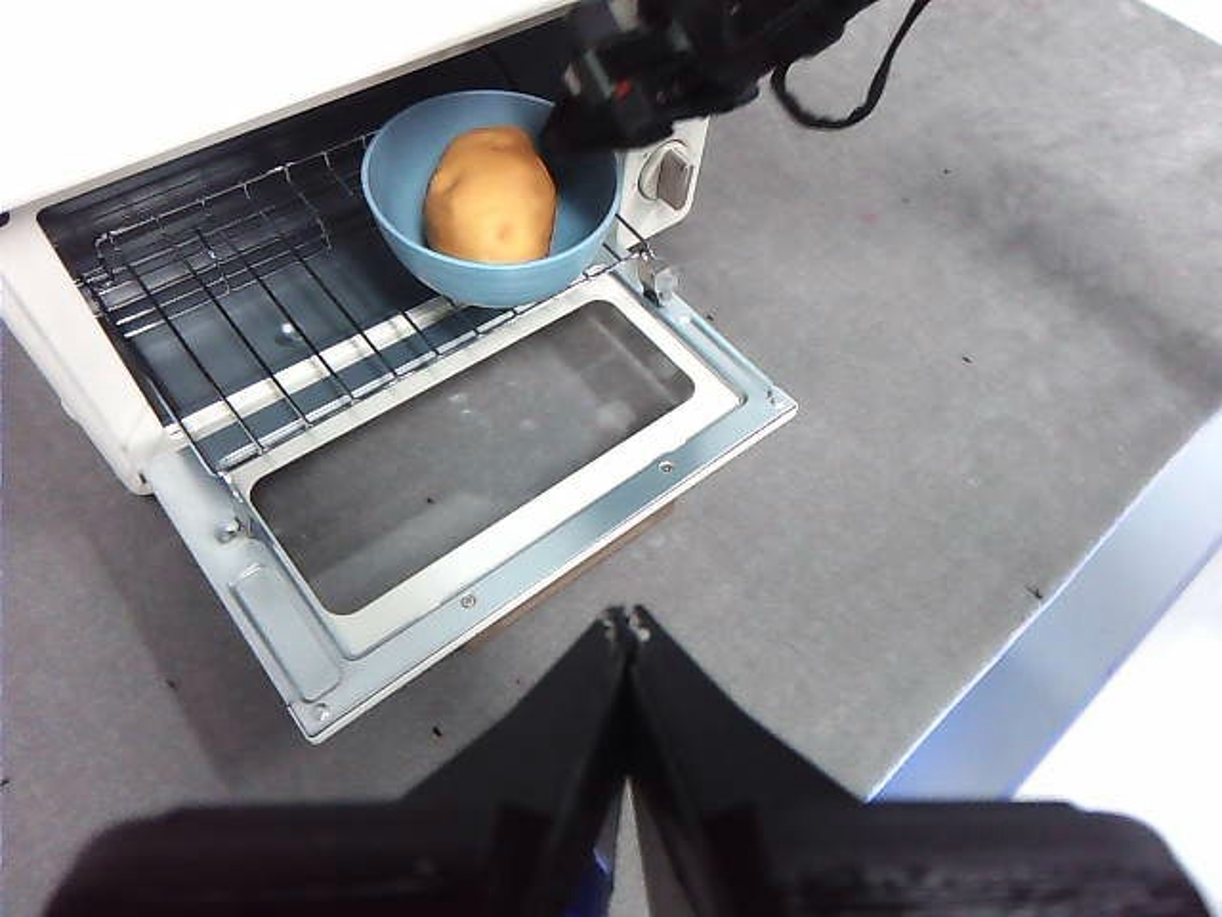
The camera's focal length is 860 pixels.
- What's the grasp width for the oval tan-orange potato? Give it in meters.
- 0.062 meters or so.
- How far is the oval tan-orange potato from me, looking through this camera? Give it in meters.
- Roughly 0.402 meters from the viewpoint.
